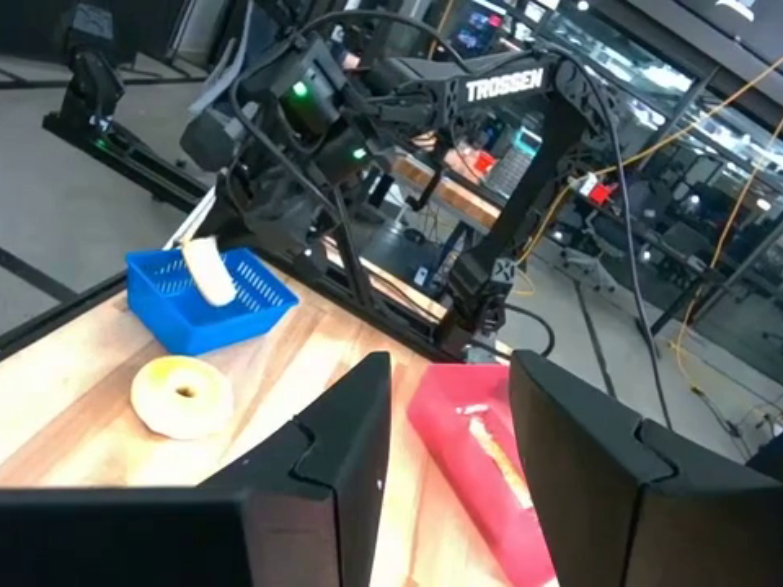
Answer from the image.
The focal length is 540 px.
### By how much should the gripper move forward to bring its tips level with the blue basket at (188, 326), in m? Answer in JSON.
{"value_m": 0.346}

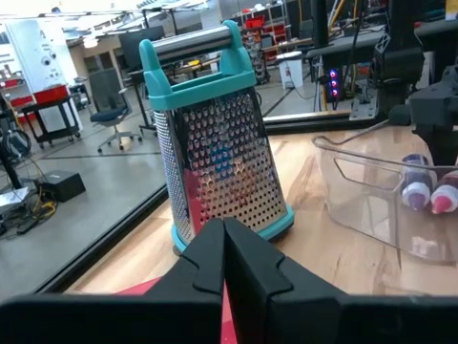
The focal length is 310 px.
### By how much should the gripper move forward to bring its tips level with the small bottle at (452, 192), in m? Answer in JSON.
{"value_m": 0.149}

